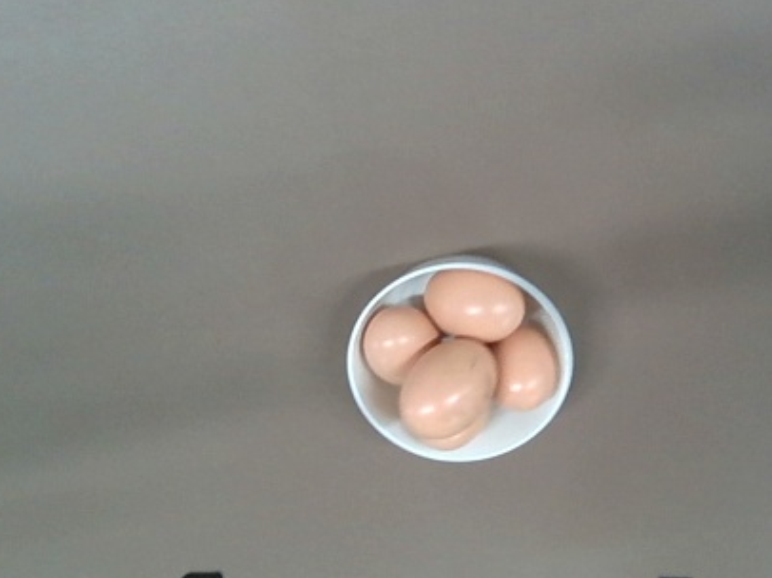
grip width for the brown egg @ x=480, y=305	3.4 centimeters
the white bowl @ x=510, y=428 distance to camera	41.3 centimeters
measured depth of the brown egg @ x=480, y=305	37.9 centimeters
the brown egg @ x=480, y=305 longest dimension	5.3 centimeters
